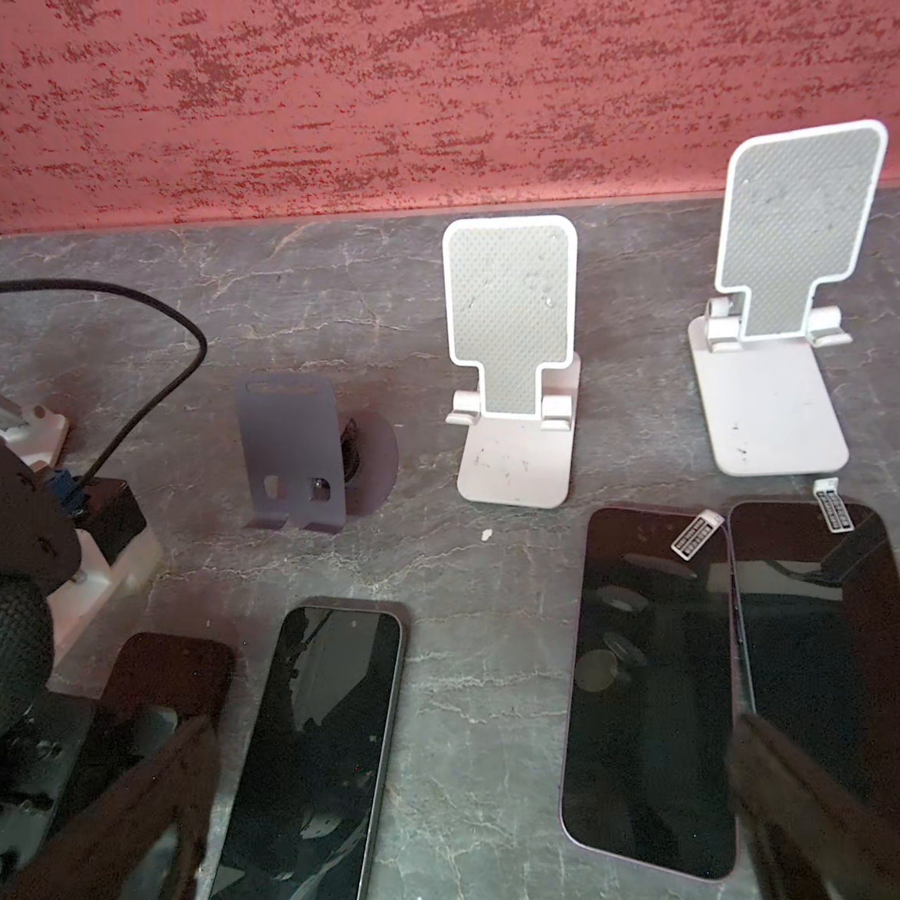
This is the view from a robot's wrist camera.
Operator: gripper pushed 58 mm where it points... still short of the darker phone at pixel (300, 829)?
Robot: yep
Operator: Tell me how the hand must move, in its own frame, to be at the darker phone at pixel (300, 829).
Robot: left 7.6 cm, down 16.2 cm, forward 7.9 cm
